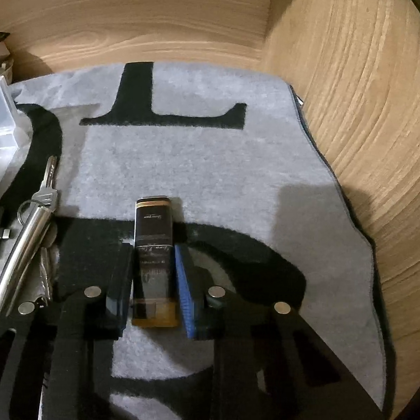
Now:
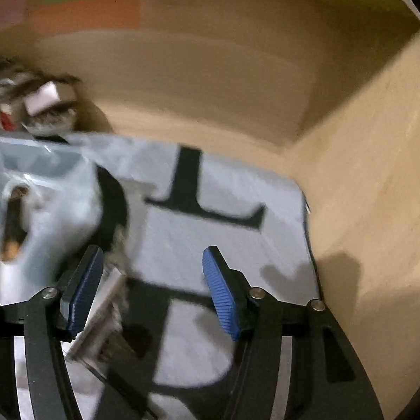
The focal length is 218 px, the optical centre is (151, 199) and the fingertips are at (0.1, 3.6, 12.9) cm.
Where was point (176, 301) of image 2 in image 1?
[128, 237]
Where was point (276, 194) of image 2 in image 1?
[256, 90]
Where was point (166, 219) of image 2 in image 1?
[111, 136]
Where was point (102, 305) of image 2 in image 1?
[19, 262]
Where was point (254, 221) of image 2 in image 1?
[233, 120]
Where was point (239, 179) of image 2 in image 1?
[204, 81]
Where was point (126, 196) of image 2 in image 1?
[61, 124]
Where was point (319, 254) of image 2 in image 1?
[328, 148]
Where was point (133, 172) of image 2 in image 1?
[71, 98]
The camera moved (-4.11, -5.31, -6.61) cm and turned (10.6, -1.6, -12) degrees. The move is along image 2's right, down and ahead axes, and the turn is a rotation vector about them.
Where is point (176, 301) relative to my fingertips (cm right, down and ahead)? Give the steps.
Same point in image 1: (128, 237)
Lens distortion: large, but it has little effect on this depth
Without the rotation = (128, 237) rotated by (-10.6, 1.6, 12) degrees = (121, 275)
Parallax in x = 121 - 176 = -55 px
Pixels from centre = 121 - 151 = -30 px
Depth = (focal length · move right - pixels from centre · move ahead) / parallax = (218 · (-4.11) - (-30) · (-6.61)) / (-55) = (-895.98 - 198.3) / (-55) = -1094.28 / (-55) = 19.9 cm
Right of the camera ≈ 2.5 cm
Down from the camera ≈ 10.2 cm
From the fingertips = (right, down, depth) - fingertips = (2.5, 10.2, 19.9) - (0.1, 3.6, 12.9) = (2.4, 6.6, 7.0) cm
Between the fingers? no
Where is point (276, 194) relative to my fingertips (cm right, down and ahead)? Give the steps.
Same point in image 1: (256, 90)
Lens distortion: too large to triangulate
Depth by eye ≈ 29.2 cm
Right of the camera ≈ 19.0 cm
Down from the camera ≈ -0.7 cm
From the fingertips = (right, down, depth) - fingertips = (19.0, -0.7, 29.2) - (0.1, 3.6, 12.9) = (18.9, -4.3, 16.3) cm
Between the fingers? no
